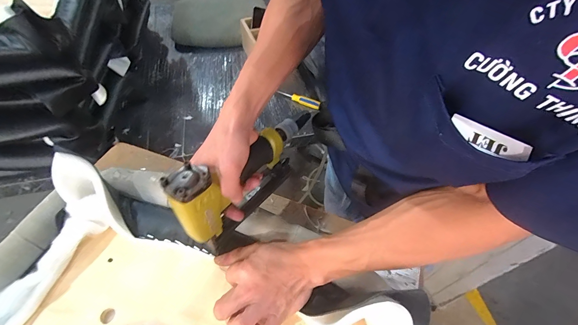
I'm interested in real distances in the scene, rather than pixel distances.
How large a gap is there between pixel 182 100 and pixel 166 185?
0.920m

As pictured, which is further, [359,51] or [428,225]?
[428,225]

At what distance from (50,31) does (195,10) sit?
3.333 feet

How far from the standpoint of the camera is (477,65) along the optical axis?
181mm

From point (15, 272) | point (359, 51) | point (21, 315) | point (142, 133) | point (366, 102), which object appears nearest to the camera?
point (359, 51)

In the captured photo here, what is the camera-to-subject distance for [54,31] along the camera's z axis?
58.6 centimetres

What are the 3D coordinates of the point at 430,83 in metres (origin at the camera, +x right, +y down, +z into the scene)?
(0.099, -0.055, 0.205)

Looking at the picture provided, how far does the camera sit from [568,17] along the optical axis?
145 millimetres

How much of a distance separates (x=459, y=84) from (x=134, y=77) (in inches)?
49.08

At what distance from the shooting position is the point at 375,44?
24.3 centimetres

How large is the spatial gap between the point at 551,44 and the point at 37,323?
0.567 m

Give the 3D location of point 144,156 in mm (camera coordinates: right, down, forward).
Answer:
(-292, -11, 592)

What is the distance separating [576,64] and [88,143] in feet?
3.039

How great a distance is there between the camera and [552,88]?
16.7 centimetres

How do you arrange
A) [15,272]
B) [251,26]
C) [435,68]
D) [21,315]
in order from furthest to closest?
[251,26] → [15,272] → [21,315] → [435,68]

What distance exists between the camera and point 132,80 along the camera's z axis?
44.79 inches

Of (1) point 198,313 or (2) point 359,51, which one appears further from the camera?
(1) point 198,313

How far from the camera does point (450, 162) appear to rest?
0.772 ft

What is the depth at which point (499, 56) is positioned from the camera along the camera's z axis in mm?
173

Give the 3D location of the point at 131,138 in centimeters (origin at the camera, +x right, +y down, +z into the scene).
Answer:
(-54.2, -8.1, 100.9)

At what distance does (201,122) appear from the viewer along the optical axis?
107.6 centimetres

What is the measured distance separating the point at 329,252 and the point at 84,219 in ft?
1.158

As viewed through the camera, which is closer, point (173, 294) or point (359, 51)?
point (359, 51)
